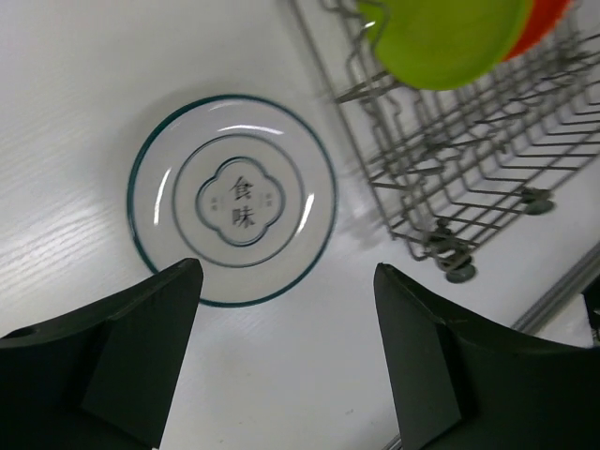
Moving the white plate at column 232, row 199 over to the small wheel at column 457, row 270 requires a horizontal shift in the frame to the right.
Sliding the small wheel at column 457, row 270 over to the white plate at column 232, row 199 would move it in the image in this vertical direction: up.
